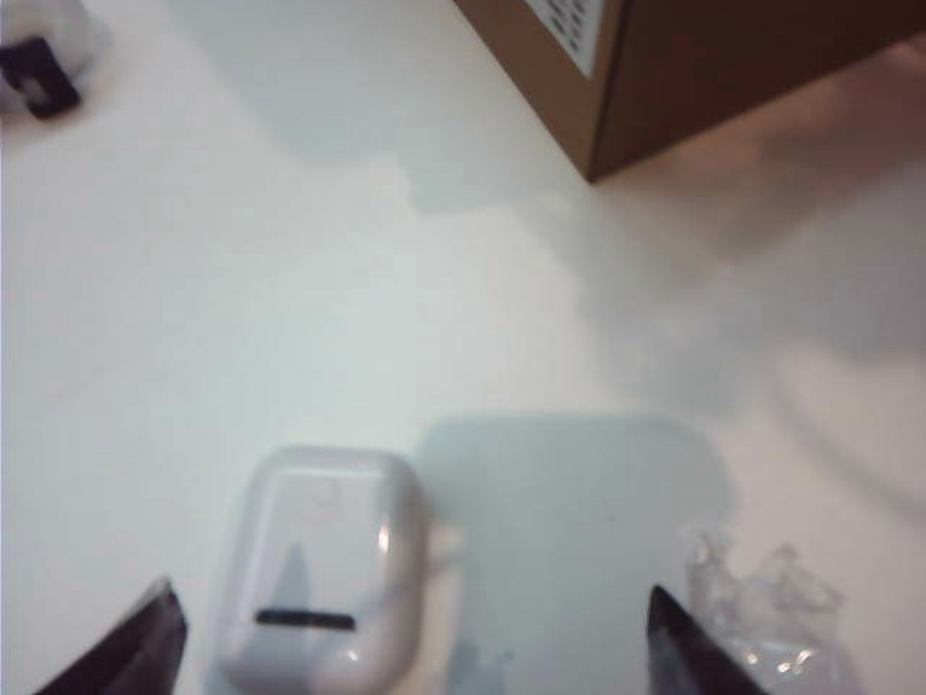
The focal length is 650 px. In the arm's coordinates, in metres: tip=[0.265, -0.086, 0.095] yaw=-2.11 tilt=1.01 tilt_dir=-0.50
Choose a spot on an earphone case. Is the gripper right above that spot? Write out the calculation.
Earphone case: pixel (321, 566)
Where the gripper would land: (455, 654)
Error right in the picture ~ -0.029 m
Error up in the picture ~ 0.016 m
Picture right, in the arm's axes = (cos(yaw), sin(yaw)) = (cos(-2.11), sin(-2.11)) = (-0.513, -0.858)
Picture up, in the arm's axes = (-sin(yaw), cos(yaw)) = (0.858, -0.513)
Move = error right * picture right + error up * picture up = -0.029 * (-0.513, -0.858) + 0.016 * (0.858, -0.513) = (0.029, 0.017) m
Goal = tip + move = (0.265, -0.086) + (0.029, 0.017) = (0.294, -0.069) m
Distance to move = sqrt(0.029**2 + 0.017**2) = 0.034 m
Lined up (within 0.02 m)? 0.034 >= 0.02, so no
